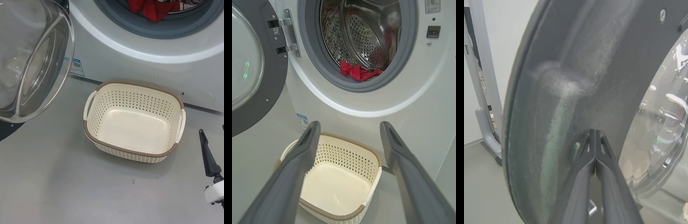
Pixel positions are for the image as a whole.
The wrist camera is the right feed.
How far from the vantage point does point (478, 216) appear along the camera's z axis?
505mm

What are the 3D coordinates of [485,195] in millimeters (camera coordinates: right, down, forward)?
(-315, 293, 568)

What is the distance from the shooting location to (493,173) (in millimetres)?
647

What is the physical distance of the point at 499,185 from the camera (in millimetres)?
604

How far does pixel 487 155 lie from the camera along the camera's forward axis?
729 millimetres

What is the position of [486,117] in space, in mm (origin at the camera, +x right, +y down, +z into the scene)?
(-393, 24, 722)

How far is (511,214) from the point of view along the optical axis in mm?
515

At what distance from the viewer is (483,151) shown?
0.753 meters

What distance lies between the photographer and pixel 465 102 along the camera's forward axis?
2.252 feet

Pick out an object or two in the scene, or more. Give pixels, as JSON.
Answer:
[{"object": "pale frame post", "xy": [482, 93]}]

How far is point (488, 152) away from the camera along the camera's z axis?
2.447 feet
